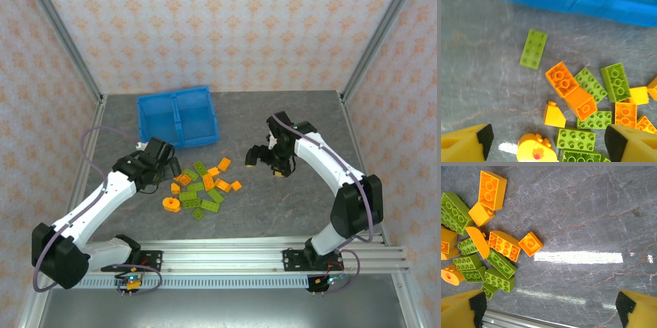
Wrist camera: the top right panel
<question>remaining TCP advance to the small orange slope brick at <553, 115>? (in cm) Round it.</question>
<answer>9 centimetres.</answer>
